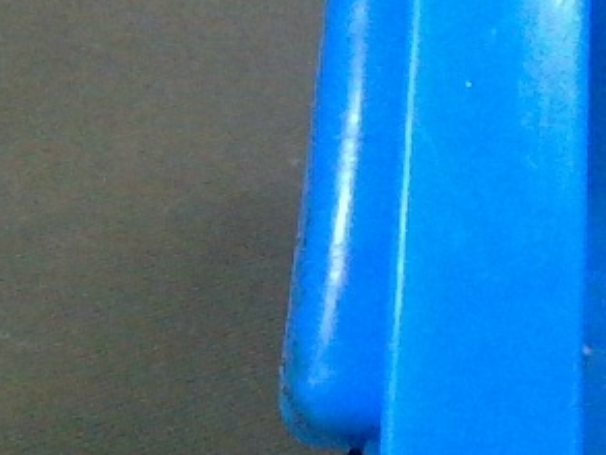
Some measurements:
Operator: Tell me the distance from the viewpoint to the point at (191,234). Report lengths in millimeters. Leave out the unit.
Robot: 367
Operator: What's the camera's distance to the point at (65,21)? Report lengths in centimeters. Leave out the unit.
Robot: 43.9
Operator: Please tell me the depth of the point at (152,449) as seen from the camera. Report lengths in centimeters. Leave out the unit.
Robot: 31.4
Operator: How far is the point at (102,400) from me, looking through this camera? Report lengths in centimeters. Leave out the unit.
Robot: 32.5
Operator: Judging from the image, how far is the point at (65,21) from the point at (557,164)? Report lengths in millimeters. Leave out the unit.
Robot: 411
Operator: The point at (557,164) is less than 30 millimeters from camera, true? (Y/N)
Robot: N.
